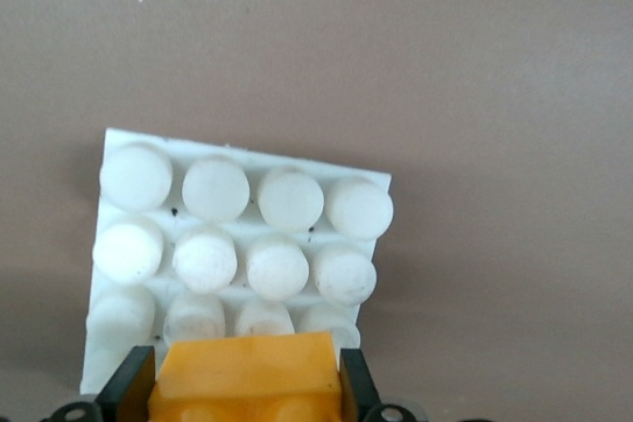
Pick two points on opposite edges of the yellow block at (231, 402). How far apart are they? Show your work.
Real size ≈ 6.0 cm
Edges: (148, 402), (342, 402)
Apparent size = 342 - 148 = 194 px
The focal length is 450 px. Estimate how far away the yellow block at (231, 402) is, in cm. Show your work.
Distance = focal length × real size / apparent size = 450 × 6.0 / 194 = 13.9 cm
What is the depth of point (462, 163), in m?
0.22
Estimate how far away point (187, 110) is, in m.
0.19
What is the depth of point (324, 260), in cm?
19.9
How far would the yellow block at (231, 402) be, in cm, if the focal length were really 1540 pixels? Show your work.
Distance = focal length × real size / apparent size = 1540 × 6.0 / 194 = 47.6 cm
